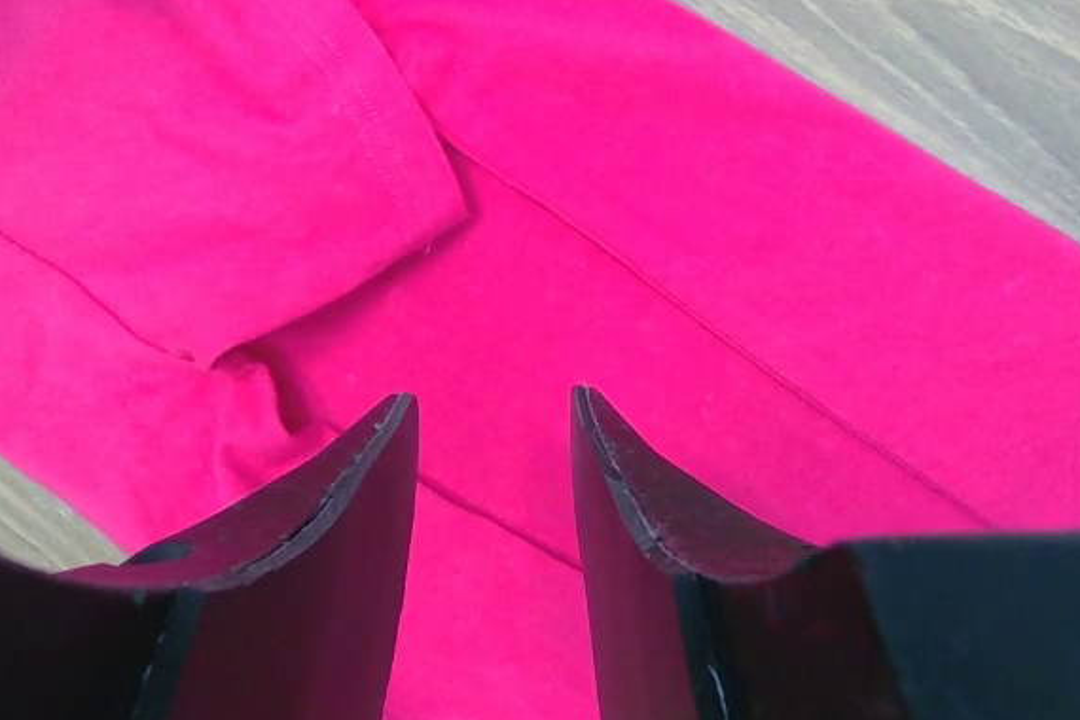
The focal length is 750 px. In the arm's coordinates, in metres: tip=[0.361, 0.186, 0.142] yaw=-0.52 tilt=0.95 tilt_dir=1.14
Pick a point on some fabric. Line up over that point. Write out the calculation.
Fabric: at (317, 141)
Spot straight below the gripper: (543, 384)
Error right in the picture ≈ -0.074 m
Error up in the picture ≈ 0.083 m
Picture right, in the arm's axes = (cos(yaw), sin(yaw)) = (cos(-0.52), sin(-0.52)) = (0.868, -0.497)
Picture up, in the arm's axes = (-sin(yaw), cos(yaw)) = (0.497, 0.868)
Move = error right × picture right + error up × picture up = -0.074 × (0.868, -0.497) + 0.083 × (0.497, 0.868) = (-0.023, 0.109) m
Target = tip + move = (0.361, 0.186) + (-0.023, 0.109) = (0.338, 0.295) m
Distance to move = √((-0.023)² + 0.109²) = 0.111 m
Already lined up (within 0.02 m)? 0.111 ≥ 0.02, so no
